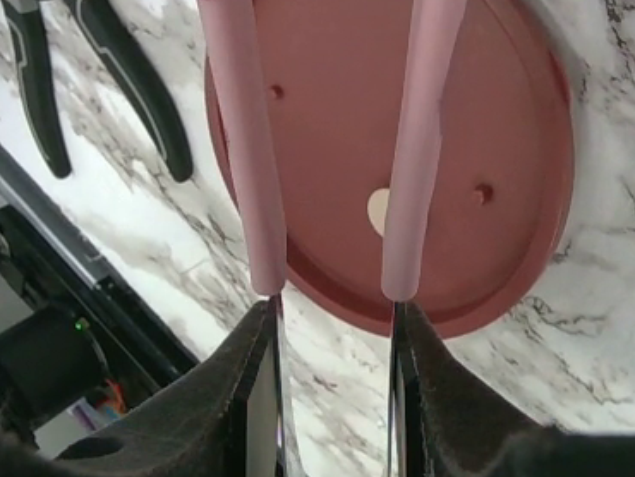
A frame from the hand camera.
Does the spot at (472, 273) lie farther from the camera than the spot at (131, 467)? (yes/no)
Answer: yes
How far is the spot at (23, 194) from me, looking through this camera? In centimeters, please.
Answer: The camera is 44.3 centimeters from the spot at (23, 194).
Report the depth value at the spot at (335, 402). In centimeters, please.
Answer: It's about 32.6 centimeters away.
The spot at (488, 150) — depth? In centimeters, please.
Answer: 20.1 centimeters or so.
